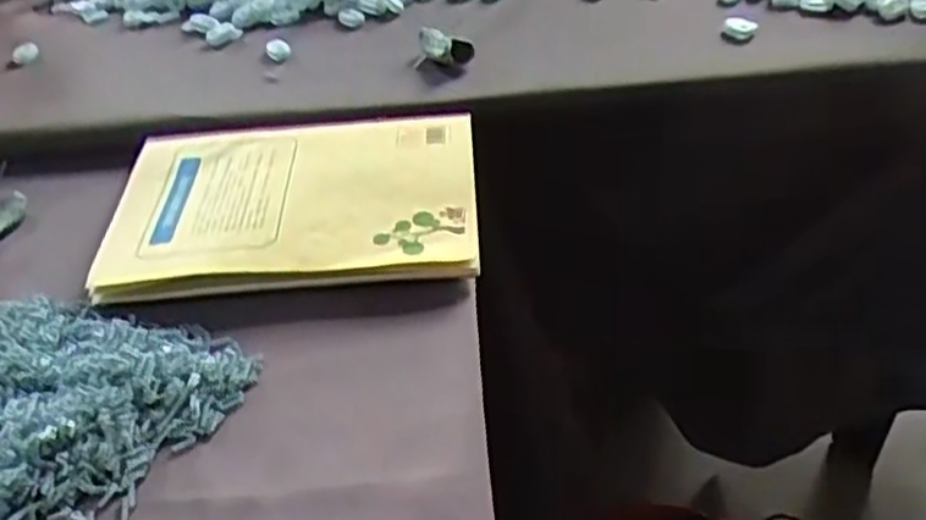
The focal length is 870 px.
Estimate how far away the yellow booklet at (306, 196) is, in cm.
49.2
